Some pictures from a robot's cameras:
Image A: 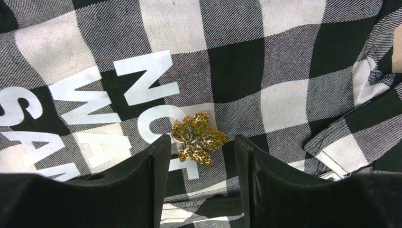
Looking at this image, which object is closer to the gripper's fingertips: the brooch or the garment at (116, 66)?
the brooch
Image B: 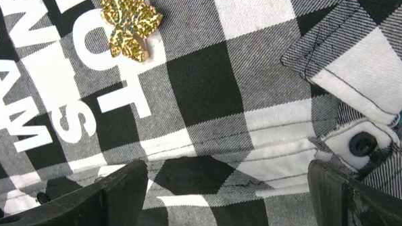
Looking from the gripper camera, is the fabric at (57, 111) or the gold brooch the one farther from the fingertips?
the fabric
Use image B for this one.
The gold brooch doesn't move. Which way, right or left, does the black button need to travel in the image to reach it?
left
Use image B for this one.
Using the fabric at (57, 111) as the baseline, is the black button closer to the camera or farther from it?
closer
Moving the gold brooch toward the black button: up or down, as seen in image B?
down
